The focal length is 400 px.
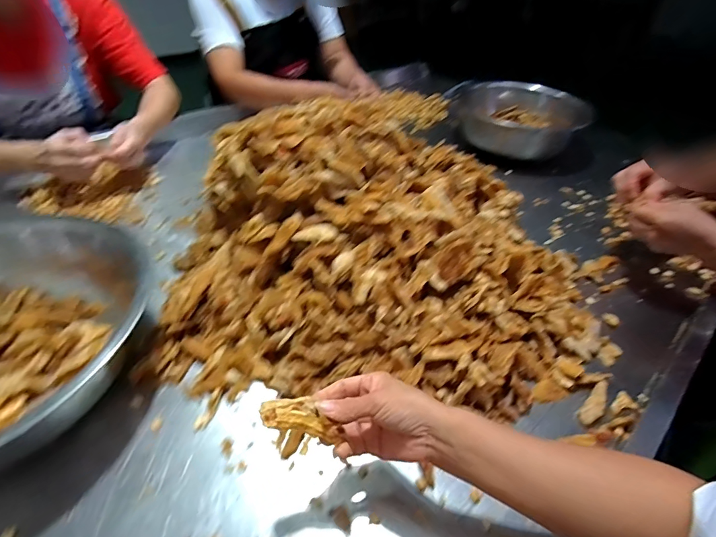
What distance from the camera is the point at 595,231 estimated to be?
0.679m

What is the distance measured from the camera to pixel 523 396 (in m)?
0.433

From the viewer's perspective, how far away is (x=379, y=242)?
1.628 feet

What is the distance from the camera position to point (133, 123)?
70.7 cm

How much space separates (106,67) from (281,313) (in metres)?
0.698

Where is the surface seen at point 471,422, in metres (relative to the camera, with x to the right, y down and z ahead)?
(0.089, 0.120, 0.305)

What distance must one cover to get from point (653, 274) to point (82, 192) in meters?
0.928

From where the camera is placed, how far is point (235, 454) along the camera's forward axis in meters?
0.411

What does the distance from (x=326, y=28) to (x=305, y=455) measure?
982 mm

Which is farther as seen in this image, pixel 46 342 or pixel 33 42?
pixel 33 42

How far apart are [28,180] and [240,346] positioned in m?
0.582

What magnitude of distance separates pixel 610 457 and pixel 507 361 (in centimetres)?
16.2

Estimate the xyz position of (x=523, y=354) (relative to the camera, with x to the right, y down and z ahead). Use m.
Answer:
(0.194, 0.101, 0.455)

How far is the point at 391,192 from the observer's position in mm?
539

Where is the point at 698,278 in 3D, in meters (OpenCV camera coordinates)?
(0.511, 0.015, 0.559)

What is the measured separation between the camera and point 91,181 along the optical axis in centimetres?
71.9

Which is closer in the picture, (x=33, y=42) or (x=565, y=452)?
(x=565, y=452)

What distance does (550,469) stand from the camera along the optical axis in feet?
0.937

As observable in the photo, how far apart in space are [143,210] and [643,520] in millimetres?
749

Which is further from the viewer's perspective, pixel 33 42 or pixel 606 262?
pixel 33 42

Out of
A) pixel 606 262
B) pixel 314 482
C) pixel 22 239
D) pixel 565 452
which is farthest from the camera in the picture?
pixel 606 262

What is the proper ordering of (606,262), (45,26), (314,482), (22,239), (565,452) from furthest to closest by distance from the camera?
(45,26) > (606,262) > (22,239) > (314,482) > (565,452)

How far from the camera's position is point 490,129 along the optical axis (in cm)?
83.4
